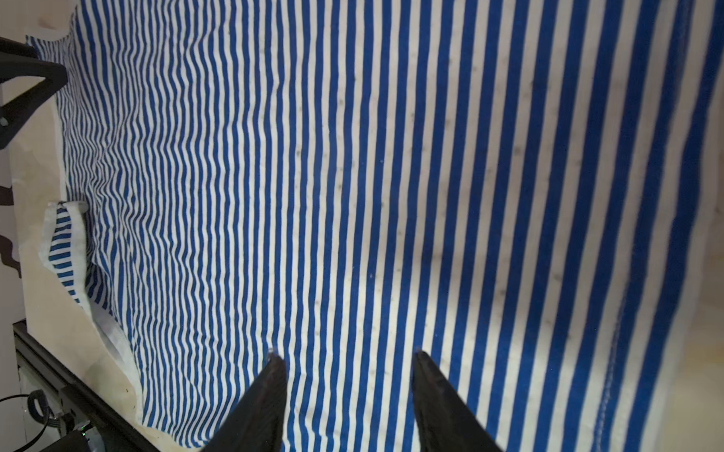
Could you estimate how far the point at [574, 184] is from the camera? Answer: 0.107 m
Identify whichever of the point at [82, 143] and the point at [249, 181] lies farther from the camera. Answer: the point at [82, 143]
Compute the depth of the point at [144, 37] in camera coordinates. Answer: 0.204 m
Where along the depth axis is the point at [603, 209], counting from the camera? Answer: 0.105 m
